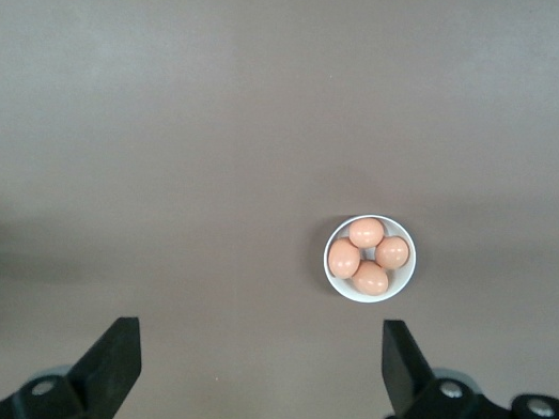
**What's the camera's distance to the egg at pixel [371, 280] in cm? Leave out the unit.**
53

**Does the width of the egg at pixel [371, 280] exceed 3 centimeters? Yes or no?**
Yes.

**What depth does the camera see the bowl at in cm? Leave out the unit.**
55

